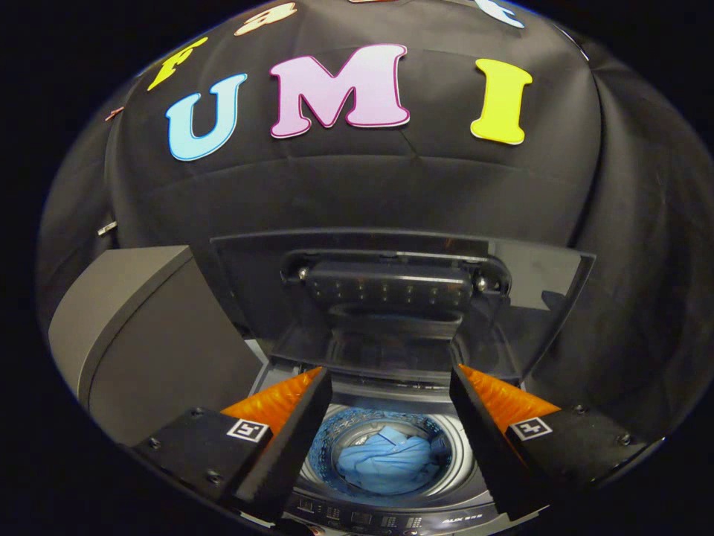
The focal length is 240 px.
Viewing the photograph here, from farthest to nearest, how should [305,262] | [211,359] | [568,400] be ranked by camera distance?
[568,400]
[211,359]
[305,262]

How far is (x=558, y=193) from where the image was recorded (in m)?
0.501

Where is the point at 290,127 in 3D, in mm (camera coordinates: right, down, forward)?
(-191, -414, 501)

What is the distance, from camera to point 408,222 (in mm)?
636

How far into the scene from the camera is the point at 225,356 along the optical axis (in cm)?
26.4

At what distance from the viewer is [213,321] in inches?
10.01

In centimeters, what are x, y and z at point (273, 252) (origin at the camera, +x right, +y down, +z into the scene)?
(-7.4, -1.5, 20.1)

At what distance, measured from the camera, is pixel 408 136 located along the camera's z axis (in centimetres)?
49.2

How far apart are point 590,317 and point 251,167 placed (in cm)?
111.2

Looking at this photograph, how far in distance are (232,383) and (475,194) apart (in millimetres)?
708

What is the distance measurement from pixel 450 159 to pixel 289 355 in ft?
1.954

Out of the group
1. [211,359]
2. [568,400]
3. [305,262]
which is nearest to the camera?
[305,262]

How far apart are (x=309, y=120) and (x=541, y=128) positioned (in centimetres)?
63.0

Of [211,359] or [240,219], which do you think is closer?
[211,359]

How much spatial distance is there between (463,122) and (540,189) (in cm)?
32.1

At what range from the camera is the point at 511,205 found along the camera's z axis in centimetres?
55.9

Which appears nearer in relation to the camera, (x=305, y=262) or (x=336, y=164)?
(x=305, y=262)

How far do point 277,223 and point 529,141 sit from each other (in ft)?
2.552

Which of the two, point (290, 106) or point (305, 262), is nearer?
point (305, 262)

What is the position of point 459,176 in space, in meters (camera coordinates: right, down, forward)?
(0.255, -0.277, 0.537)

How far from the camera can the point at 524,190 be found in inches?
20.59

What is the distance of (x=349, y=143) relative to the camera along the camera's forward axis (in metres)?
0.520

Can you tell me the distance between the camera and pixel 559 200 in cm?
51.2
